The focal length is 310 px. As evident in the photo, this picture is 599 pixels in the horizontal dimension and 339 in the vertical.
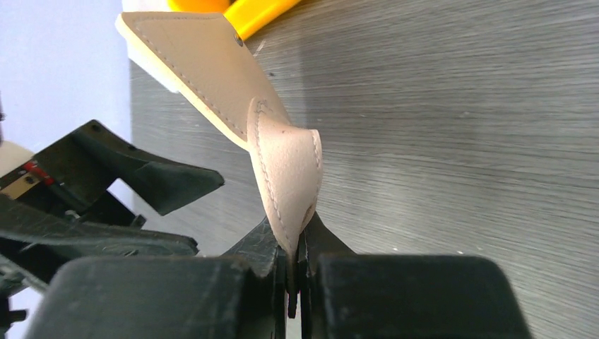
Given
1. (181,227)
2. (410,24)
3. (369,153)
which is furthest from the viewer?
(181,227)

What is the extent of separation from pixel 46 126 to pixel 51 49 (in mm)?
146

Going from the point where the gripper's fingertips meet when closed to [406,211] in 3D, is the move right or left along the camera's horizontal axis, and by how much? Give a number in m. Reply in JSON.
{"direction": "right", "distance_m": 0.077}

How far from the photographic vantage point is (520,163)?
16.6 centimetres

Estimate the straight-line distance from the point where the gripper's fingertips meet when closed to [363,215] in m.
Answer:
0.107

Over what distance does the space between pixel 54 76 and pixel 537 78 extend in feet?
2.454

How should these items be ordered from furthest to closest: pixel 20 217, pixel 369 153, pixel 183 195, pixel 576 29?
pixel 183 195
pixel 369 153
pixel 20 217
pixel 576 29

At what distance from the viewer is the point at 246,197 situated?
35.2cm

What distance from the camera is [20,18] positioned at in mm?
539

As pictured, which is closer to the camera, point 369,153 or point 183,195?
point 369,153

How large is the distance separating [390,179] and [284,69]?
0.149 m

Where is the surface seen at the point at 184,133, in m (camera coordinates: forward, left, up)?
(0.453, 0.173, 0.055)

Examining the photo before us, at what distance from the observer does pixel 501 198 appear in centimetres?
17.3

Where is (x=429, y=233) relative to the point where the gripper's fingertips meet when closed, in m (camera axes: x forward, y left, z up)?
(0.055, -0.089, -0.025)

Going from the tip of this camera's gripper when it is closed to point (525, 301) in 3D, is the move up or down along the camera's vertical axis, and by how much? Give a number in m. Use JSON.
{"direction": "down", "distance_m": 0.056}

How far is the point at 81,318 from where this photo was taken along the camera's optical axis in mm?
30

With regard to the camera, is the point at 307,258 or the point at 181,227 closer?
the point at 307,258

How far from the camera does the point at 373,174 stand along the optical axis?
232 mm

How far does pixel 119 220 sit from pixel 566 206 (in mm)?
305

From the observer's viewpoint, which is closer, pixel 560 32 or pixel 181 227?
pixel 560 32

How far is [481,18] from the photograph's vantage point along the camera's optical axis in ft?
0.572

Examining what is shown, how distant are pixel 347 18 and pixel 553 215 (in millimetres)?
190

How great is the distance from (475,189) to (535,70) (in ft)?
0.232

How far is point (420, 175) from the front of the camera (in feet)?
0.676

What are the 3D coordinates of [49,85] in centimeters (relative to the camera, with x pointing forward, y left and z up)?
(57.9, 48.4, 16.4)

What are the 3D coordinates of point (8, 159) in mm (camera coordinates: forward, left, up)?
(206, 199, 7)

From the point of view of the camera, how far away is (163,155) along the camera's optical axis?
20.38 inches
